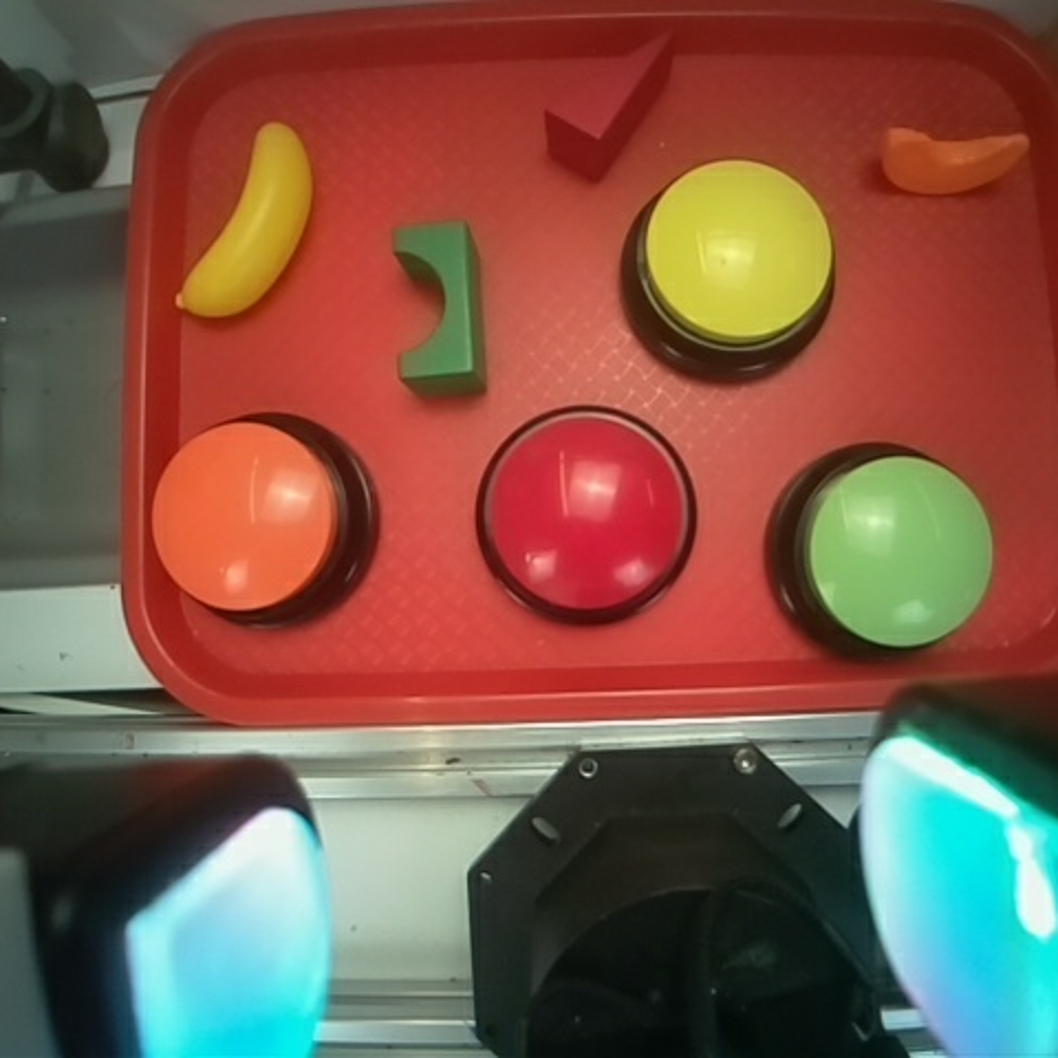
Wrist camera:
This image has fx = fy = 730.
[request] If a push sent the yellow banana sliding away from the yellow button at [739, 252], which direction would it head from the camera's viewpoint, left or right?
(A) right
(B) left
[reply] B
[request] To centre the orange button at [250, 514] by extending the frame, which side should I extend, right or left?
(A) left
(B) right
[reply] A
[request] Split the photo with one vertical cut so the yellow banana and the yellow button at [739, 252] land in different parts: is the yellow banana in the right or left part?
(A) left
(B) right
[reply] A
